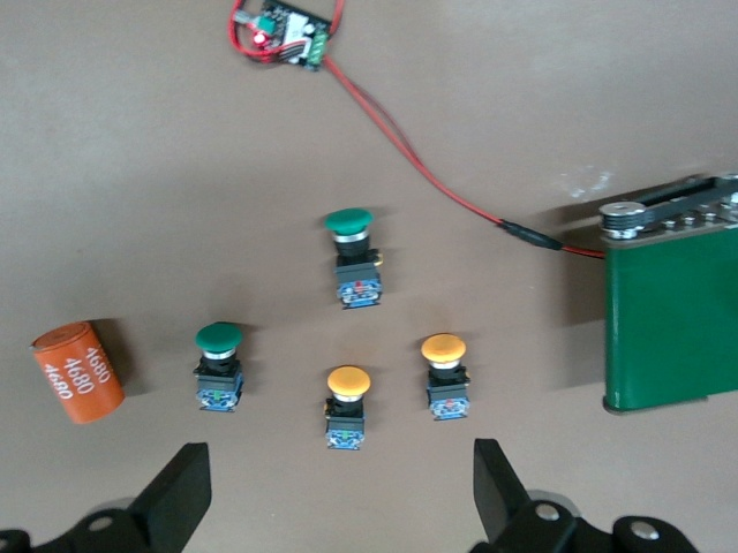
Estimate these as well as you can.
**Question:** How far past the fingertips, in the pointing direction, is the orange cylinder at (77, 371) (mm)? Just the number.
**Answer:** 210

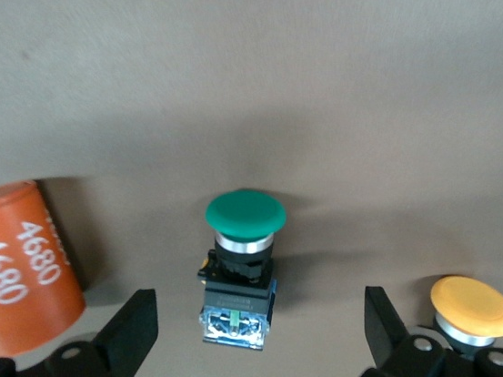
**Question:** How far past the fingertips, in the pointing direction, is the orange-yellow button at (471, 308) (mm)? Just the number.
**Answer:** 6

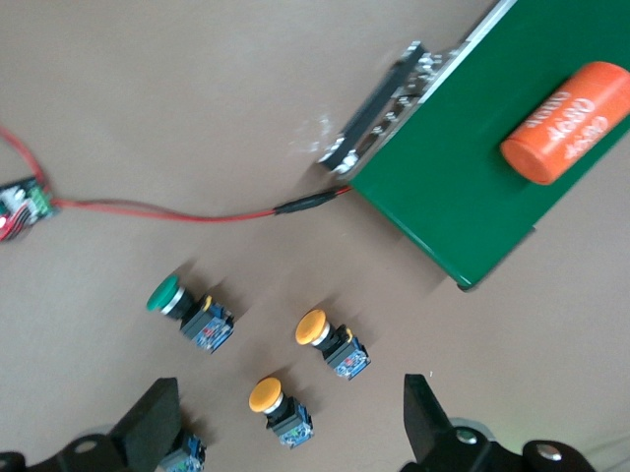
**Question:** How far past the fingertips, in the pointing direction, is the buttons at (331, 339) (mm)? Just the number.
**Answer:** 211

